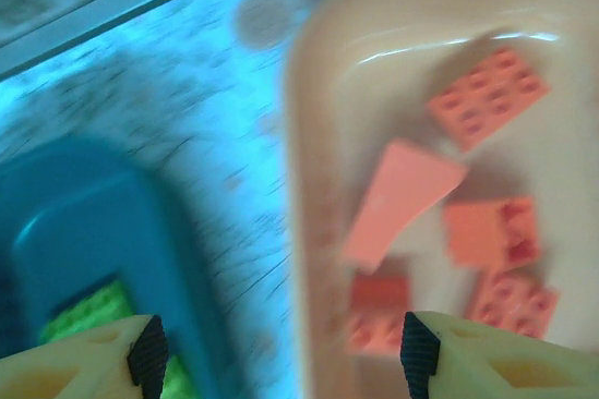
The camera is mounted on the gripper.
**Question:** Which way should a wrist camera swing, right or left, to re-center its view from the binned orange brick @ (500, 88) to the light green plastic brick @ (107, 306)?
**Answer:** Left.

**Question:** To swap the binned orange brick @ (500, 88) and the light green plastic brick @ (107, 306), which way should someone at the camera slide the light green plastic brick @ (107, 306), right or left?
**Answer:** Right.

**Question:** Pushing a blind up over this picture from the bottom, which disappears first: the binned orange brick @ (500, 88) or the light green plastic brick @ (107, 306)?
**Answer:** The light green plastic brick.

